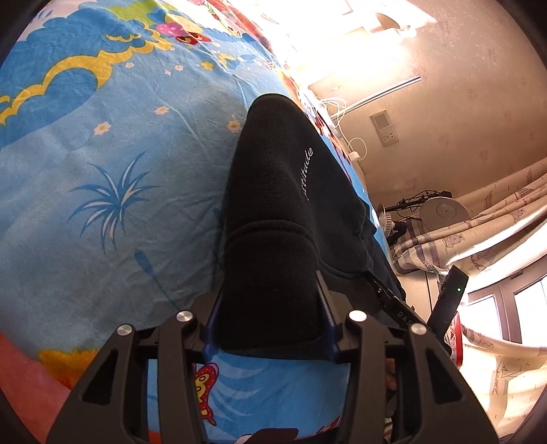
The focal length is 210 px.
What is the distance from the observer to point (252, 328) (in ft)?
0.28

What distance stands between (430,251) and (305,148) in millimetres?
758

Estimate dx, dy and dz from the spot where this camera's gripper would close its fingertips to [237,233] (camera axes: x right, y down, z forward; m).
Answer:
(-0.018, -0.031, -0.024)

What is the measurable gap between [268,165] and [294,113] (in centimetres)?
9.1

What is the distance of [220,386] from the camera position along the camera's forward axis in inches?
3.75

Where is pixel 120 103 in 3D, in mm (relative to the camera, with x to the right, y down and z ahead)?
(-106, -85, 100)

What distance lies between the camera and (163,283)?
9.7cm

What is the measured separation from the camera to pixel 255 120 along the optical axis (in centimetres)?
15.6

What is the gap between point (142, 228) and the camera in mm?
96

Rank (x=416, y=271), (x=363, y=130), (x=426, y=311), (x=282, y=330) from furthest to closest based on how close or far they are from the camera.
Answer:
(x=363, y=130) > (x=416, y=271) > (x=426, y=311) > (x=282, y=330)

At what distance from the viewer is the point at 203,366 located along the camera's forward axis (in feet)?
0.31

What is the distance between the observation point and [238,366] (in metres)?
0.11

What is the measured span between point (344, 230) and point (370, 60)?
84.4cm

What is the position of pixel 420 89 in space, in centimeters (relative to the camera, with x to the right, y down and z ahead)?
(65.6, -60.1, 61.6)

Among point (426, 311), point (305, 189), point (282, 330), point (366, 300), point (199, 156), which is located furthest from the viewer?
point (426, 311)

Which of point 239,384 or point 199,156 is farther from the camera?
point 199,156

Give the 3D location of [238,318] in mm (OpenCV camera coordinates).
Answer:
(-15, 42, 88)

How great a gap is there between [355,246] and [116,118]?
26.4 cm

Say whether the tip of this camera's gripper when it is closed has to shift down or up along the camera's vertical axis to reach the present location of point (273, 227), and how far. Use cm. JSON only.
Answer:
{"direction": "up", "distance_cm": 3.4}

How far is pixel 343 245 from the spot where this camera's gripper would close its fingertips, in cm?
11.9

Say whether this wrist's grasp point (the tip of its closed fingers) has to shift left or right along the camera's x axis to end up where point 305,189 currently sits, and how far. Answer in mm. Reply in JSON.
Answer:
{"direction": "right", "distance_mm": 28}

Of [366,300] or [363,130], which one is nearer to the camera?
[366,300]

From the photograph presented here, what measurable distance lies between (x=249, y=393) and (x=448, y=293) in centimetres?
23.6

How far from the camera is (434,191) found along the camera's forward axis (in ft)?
2.91

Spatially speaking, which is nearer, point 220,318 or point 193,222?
point 220,318

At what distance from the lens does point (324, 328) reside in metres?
0.08

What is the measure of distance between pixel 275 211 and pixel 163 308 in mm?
79
